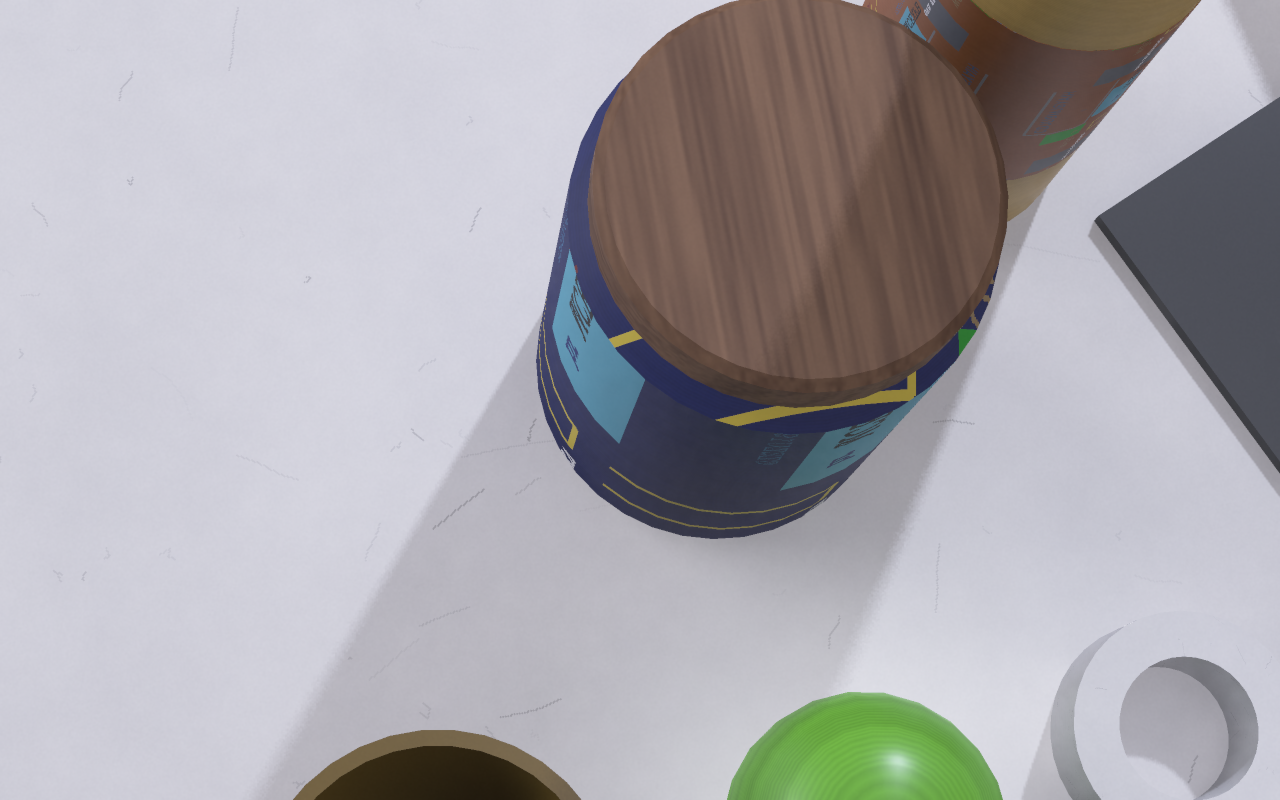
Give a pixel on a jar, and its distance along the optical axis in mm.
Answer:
(765, 262), 394 mm

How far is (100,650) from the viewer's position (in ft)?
1.633

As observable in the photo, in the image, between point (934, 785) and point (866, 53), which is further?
point (934, 785)

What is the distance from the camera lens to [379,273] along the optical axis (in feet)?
1.722

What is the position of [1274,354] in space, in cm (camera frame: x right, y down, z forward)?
(15.3, -1.1, 53.8)

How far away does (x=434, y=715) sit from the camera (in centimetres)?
50.2

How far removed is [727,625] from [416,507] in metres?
0.076

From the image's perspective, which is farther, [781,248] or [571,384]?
[571,384]

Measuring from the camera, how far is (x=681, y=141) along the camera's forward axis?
39.8cm

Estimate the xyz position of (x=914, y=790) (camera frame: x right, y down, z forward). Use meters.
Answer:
(0.056, 0.079, 0.453)

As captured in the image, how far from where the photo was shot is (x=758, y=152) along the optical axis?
39.9 cm

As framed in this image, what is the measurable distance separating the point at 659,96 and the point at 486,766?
0.430ft

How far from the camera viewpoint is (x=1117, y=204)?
1.782 ft

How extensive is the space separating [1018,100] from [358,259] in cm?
16.2

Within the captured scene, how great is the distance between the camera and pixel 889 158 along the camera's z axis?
402 mm

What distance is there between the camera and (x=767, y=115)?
401 millimetres

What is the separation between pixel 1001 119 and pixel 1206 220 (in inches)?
3.95
